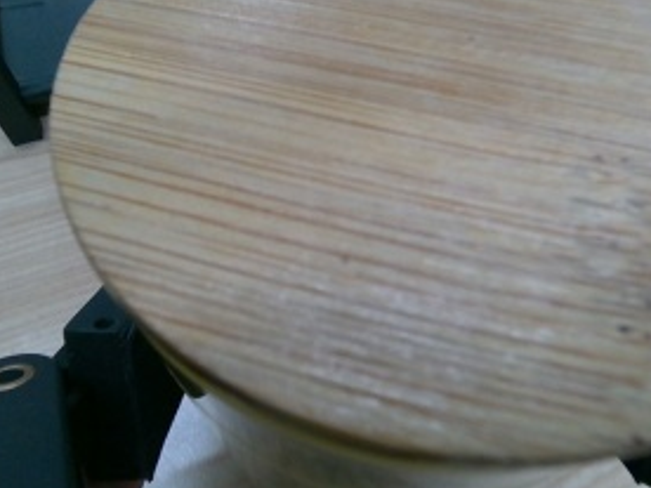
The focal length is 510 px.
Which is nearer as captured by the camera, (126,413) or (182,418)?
(126,413)

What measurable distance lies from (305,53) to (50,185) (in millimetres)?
135

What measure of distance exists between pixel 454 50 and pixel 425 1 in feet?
0.033

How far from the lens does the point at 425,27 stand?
6.6cm

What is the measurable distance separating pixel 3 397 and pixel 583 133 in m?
0.076

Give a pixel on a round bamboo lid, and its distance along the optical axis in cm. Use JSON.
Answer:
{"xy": [435, 187], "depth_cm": 5.4}

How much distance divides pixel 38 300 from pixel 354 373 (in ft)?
0.429

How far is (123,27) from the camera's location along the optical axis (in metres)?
0.066

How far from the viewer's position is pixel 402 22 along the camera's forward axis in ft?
0.218

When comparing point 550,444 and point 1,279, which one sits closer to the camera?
point 550,444

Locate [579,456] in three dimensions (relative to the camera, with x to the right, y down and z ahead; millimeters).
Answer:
(21, 17, 42)

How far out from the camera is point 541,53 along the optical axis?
0.063 m

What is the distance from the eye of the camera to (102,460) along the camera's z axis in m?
0.073

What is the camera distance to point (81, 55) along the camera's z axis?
64mm

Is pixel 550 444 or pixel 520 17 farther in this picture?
pixel 520 17

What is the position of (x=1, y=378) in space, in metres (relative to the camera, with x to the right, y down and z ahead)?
(-0.043, 0.018, 0.067)

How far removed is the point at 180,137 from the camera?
0.058 metres

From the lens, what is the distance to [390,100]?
0.197 ft
